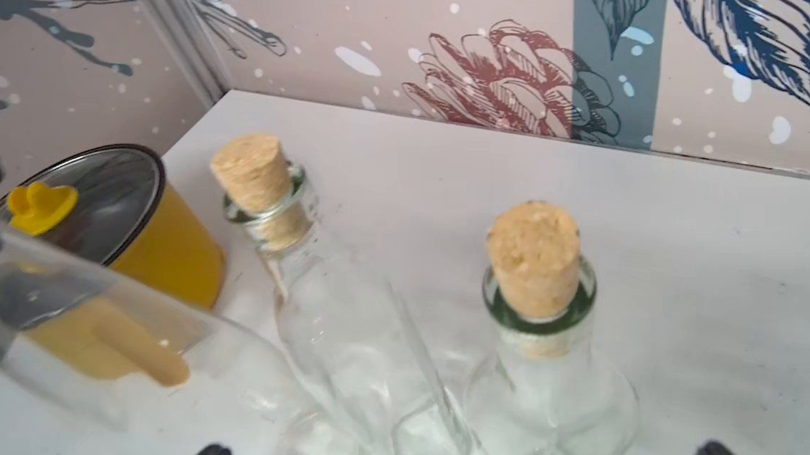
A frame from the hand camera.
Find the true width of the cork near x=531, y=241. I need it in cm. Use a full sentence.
Edge to edge, the cork near x=531, y=241 spans 2.1 centimetres.
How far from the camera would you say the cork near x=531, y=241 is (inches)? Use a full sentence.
The cork near x=531, y=241 sits 4.5 inches from the camera.
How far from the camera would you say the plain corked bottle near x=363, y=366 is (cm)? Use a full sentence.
From the viewpoint of this photo, the plain corked bottle near x=363, y=366 is 21.8 centimetres away.
